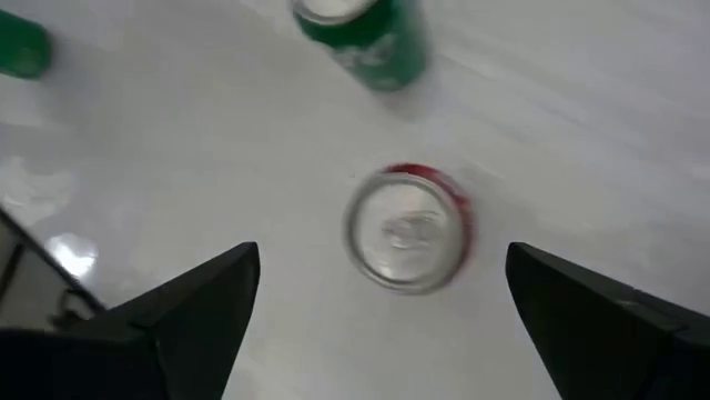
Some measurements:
[request] what in-plane offset gets the end effector aligned with the green can located at (368,31) in the wrist cam view
1) 3mm left, 72mm down 2) 3mm left, 72mm up
[reply] 2
[request] How far forward of the tool tip is the green can located at (368,31), along the tool axis?
1) 49mm 2) 454mm 3) 216mm 4) 102mm
[reply] 4
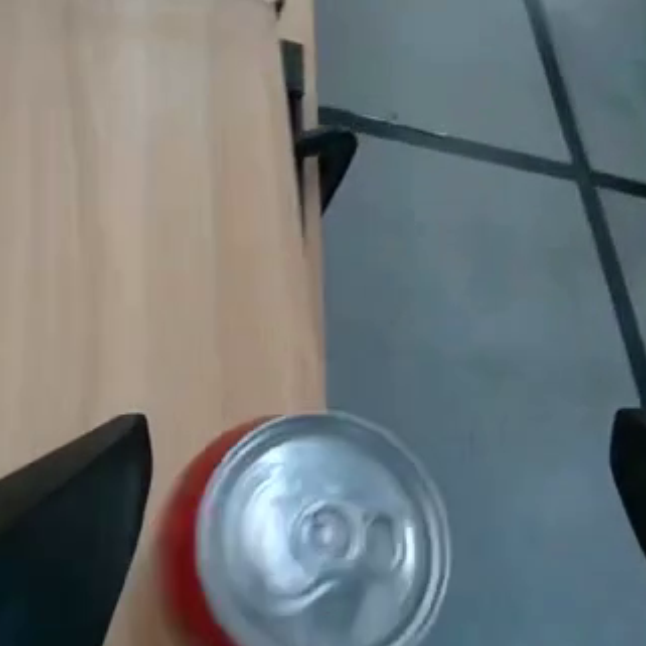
[request] what in-plane offset gets the end effector aligned with the red aluminium drink can in the wrist cam view
1) 13mm left, 55mm up 2) 13mm left, 55mm down
[reply] 2
[request] How far forward of the tool tip is the red aluminium drink can, along the tool axis?
1) 74mm 2) 44mm 3) 15mm 4) 26mm
[reply] 2
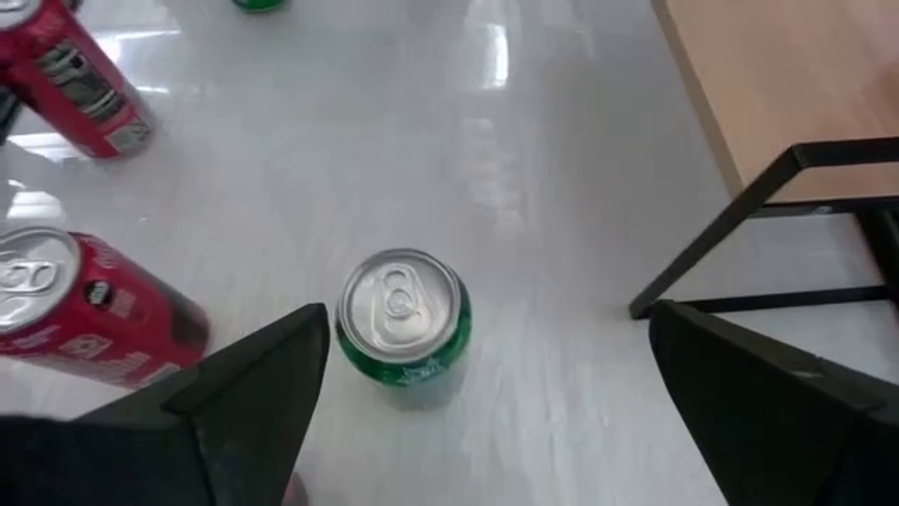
[request] what in-plane offset gets the end effector aligned with the black frame rail located at (832,153) in the wrist cam view
1) 137mm left, 31mm up 2) 137mm left, 31mm down 3) 137mm right, 31mm up 4) 137mm right, 31mm down
[reply] 3
[request] How far forward of the tool tip is the red can located at (99,322), along the tool axis?
1) 99mm 2) 63mm 3) 156mm 4) 244mm
[reply] 1
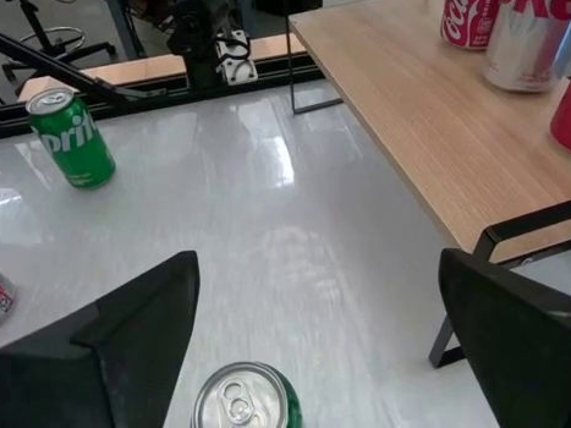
[request] what in-plane offset gets the end effector aligned with the red-sided can located at (471,10) in the wrist cam view
1) 172mm left, 102mm down 2) 172mm left, 102mm up 3) 172mm right, 102mm up 4) 172mm right, 102mm down
[reply] 3
[request] How far forward of the tool tip is the red-sided can located at (471,10), along the tool axis?
1) 536mm 2) 331mm
[reply] 2
